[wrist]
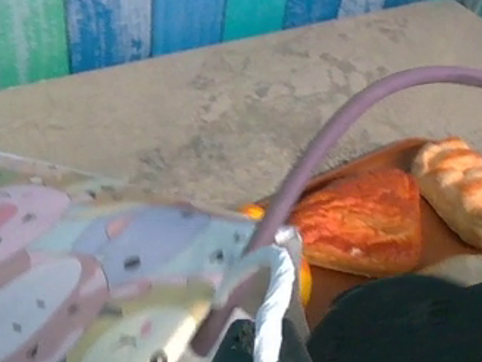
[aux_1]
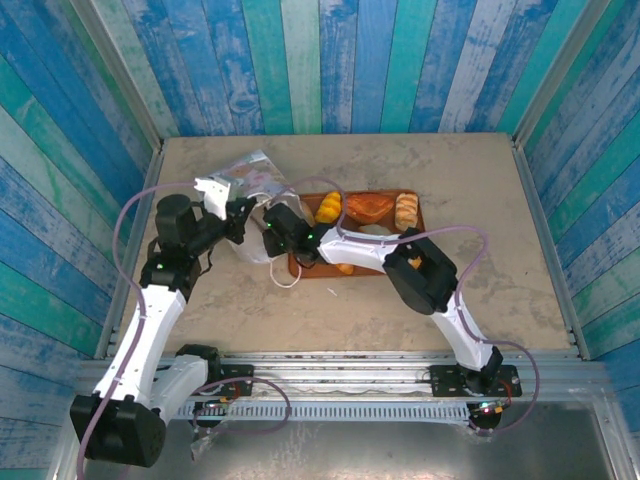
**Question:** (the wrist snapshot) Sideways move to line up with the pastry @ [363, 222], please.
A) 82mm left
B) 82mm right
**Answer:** B) 82mm right

